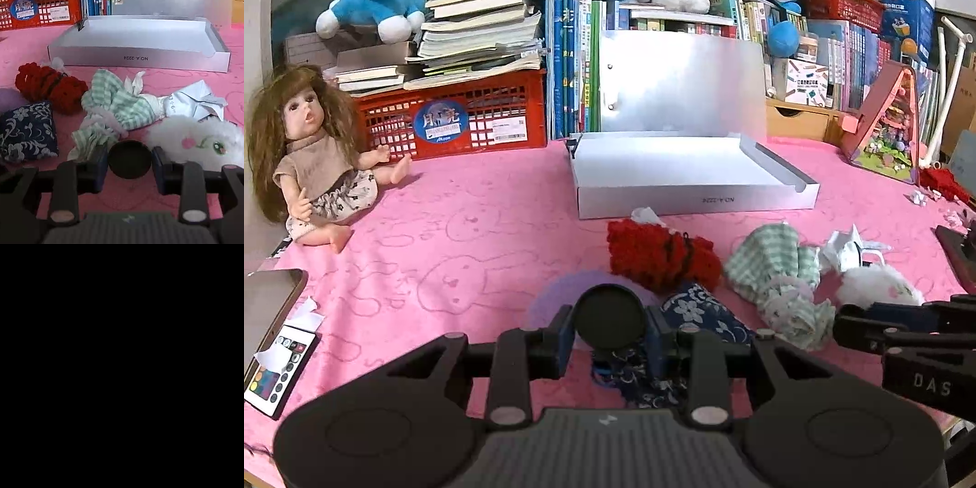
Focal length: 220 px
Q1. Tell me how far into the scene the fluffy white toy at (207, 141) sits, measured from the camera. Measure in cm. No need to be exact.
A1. roughly 16 cm

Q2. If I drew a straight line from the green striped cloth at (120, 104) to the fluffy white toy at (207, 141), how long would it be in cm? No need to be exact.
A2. roughly 8 cm

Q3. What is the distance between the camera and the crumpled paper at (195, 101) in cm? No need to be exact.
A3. roughly 20 cm

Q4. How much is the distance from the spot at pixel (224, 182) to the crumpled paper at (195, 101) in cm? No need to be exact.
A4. roughly 13 cm

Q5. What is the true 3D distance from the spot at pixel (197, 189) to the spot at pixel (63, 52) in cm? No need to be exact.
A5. roughly 33 cm

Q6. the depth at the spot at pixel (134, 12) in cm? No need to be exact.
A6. roughly 54 cm

